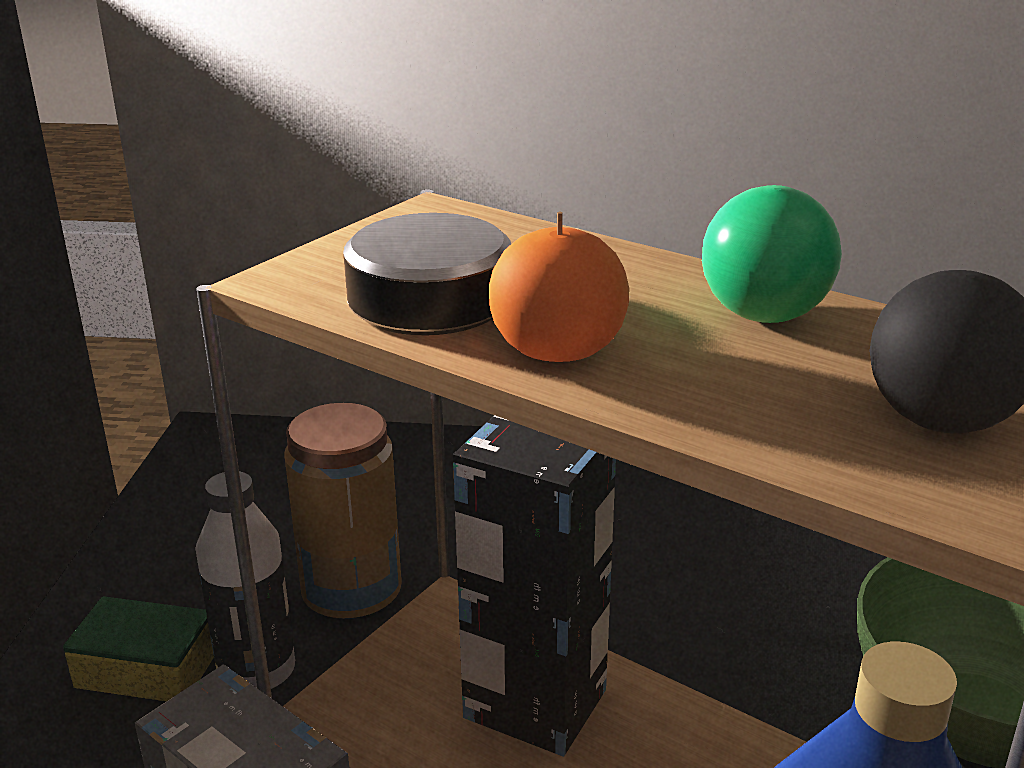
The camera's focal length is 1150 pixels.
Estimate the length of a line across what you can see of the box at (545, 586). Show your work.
True size ≈ 9.9 cm
Edges: (458, 582), (609, 589)
Apparent size = sqrt((609 - 458)^2 + (589 - 582)^2) = 151 px
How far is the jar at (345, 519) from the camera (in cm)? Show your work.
True size ≈ 16.2 cm
Edges: (333, 403), (356, 617)
Apparent size = sqrt((356 - 333)^2 + (617 - 403)^2) = 215 px
Distance = focal length * true size / apparent size = 1150 * 16.2 / 215 = 86.7 cm
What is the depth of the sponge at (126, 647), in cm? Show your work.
True size ≈ 9.8 cm
Edges: (68, 640), (212, 658)
Apparent size = sqrt((212 - 68)^2 + (658 - 640)^2) = 145 px
Distance = focal length * true size / apparent size = 1150 * 9.8 / 145 = 77.7 cm
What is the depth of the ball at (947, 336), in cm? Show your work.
True size ≈ 6.5 cm
Edges: (947, 270), (947, 432)
Apparent size = 432 - 270 = 162 px
Distance = focal length * true size / apparent size = 1150 * 6.5 / 162 = 46.1 cm
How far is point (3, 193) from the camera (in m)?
0.99
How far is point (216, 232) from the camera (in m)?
1.05
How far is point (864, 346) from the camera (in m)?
0.55
